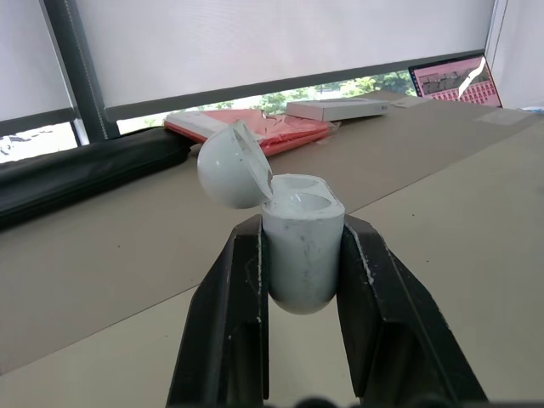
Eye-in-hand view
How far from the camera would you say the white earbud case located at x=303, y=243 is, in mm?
75 mm or so.
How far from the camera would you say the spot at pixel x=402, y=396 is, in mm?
61 mm or so.
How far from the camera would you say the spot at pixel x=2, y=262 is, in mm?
274 mm or so.
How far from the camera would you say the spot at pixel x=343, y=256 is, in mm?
78 mm or so.
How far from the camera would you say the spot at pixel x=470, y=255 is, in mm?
243 mm or so.
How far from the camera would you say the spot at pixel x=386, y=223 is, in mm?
289 mm or so.
